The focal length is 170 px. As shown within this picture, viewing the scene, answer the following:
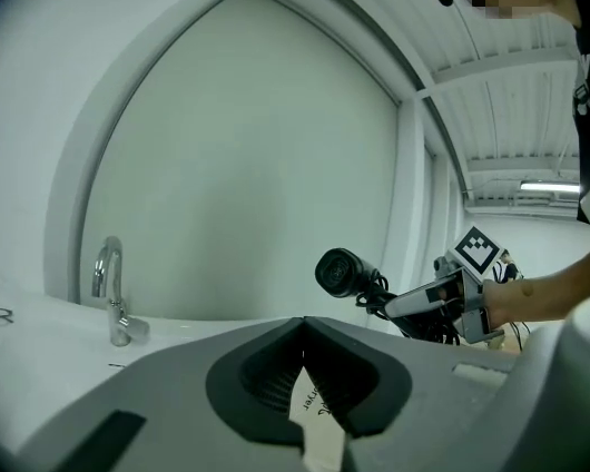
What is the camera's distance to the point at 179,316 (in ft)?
1.631

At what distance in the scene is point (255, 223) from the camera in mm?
622

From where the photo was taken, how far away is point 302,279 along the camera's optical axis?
29.86 inches

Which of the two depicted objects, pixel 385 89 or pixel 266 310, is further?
pixel 385 89

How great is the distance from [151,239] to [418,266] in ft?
7.095

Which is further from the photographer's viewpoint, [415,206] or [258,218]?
[415,206]

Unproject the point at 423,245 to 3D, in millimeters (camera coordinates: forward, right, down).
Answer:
(1626, 1468, 117)

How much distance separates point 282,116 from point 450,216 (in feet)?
9.365

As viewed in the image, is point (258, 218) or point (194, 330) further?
point (258, 218)

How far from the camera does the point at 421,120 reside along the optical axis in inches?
43.85

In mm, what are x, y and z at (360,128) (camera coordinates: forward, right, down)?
(898, 403, -677)

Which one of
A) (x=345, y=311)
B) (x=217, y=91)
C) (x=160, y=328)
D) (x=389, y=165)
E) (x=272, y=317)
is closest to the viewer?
(x=160, y=328)

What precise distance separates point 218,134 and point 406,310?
2.338 feet

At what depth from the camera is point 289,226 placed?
27.64 inches

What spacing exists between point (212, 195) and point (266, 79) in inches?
22.34

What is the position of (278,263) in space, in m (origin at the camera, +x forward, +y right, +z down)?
(0.688, -0.067, 0.113)

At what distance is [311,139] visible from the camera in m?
0.718

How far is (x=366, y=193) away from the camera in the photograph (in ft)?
3.173

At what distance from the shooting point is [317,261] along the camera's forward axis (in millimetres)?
798

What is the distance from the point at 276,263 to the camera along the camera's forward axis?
0.683 meters

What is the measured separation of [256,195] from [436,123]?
221.6cm

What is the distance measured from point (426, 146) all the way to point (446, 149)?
0.345 m

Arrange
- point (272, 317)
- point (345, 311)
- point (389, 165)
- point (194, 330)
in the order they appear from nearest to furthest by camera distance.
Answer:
point (194, 330) → point (272, 317) → point (345, 311) → point (389, 165)
